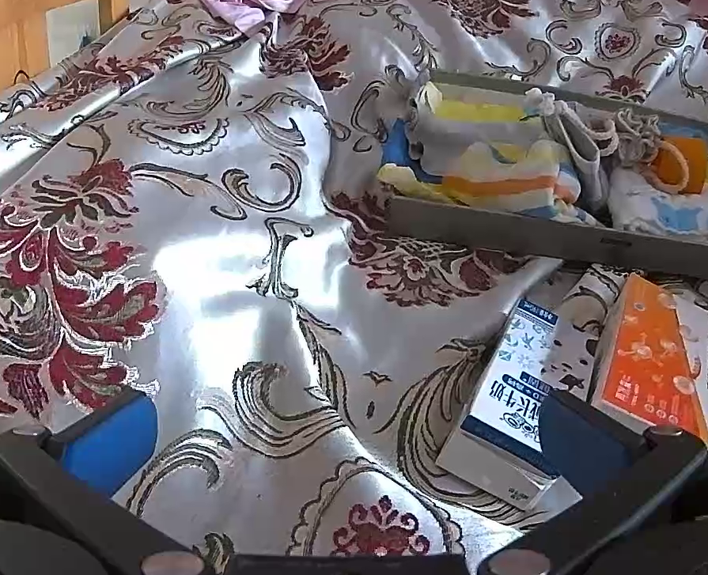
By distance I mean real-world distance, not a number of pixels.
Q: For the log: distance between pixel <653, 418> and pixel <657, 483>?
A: About 18.6 cm
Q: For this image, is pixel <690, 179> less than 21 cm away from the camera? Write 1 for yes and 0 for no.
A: 0
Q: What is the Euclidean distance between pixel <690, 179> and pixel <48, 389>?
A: About 45.3 cm
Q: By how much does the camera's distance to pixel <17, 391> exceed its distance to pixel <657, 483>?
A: About 12.6 cm
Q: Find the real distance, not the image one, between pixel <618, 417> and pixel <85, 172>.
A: About 30.5 cm
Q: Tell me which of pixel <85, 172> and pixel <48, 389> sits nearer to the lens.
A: Pixel <48, 389>
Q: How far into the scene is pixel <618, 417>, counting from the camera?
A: About 24.2 cm
